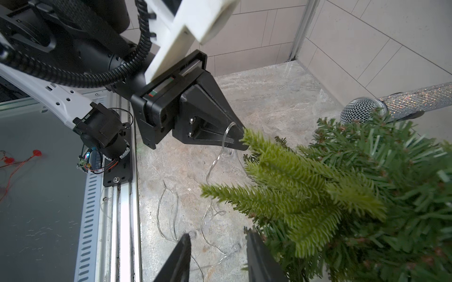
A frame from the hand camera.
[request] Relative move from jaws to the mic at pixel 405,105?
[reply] 0.272 m right, 0.039 m up and 0.174 m forward from the fingertips.
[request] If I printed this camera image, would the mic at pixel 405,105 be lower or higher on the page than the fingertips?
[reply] The mic at pixel 405,105 is higher in the camera image.
